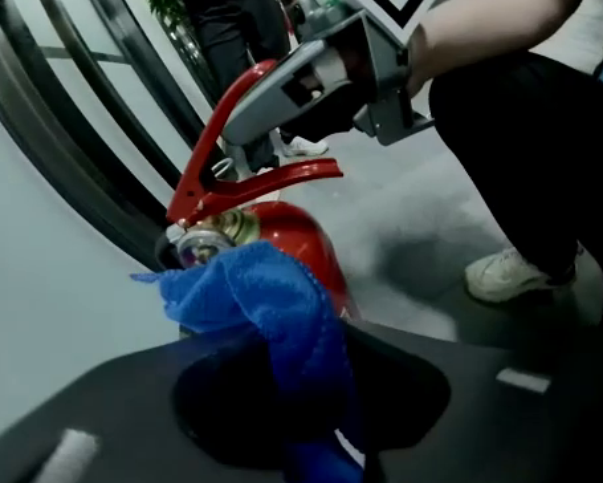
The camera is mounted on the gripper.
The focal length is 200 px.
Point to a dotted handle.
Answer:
I can't spot any dotted handle.
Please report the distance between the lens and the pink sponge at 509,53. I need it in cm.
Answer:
I don't see the pink sponge anywhere in the frame.
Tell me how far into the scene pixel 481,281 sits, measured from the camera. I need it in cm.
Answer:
34.8 centimetres
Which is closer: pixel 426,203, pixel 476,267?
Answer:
Pixel 476,267
